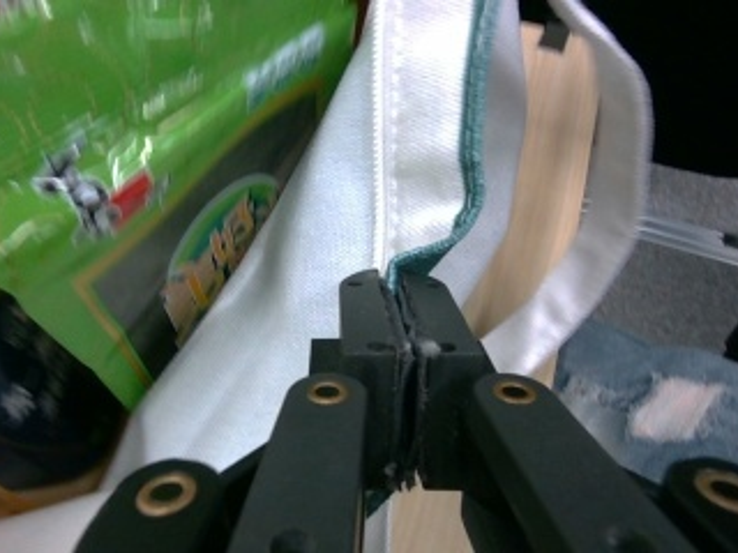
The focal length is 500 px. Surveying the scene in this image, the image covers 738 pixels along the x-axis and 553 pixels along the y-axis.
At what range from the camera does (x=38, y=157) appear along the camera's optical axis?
0.280 feet

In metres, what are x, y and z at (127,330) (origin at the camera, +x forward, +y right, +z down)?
(0.120, -0.059, 0.013)

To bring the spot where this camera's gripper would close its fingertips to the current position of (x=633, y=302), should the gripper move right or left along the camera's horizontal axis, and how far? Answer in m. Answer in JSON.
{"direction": "right", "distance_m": 0.531}

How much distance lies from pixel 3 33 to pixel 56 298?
0.153 ft

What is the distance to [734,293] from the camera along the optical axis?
42.02 inches

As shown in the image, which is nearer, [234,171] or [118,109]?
[118,109]

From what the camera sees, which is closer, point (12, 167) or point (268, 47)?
point (12, 167)

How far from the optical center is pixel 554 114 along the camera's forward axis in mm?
354

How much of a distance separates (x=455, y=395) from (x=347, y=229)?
5.6 centimetres

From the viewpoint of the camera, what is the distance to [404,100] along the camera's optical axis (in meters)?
0.127

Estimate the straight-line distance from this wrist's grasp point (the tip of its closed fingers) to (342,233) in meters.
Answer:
0.023

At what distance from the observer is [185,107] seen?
0.103 metres

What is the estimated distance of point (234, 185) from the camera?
13.0cm

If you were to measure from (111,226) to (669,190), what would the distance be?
1.416 metres

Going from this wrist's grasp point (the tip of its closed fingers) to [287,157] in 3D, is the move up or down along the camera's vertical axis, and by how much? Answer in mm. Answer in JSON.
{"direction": "up", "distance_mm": 43}

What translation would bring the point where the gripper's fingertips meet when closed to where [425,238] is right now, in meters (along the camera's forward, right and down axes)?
(0.000, 0.008, -0.016)

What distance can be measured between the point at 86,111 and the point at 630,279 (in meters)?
1.153

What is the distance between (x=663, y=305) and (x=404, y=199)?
1.094m

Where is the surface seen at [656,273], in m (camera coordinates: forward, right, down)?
(1.089, 0.610, -0.007)

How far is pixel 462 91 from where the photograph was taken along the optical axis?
12.6 cm

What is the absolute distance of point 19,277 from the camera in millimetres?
85

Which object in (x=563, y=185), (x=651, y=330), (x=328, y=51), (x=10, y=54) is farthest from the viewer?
(x=651, y=330)

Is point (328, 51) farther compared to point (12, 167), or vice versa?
point (328, 51)

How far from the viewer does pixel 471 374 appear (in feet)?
0.258

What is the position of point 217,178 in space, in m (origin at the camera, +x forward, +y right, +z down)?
(0.122, -0.037, -0.024)

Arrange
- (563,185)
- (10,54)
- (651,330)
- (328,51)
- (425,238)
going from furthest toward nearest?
(651,330) → (563,185) → (328,51) → (425,238) → (10,54)
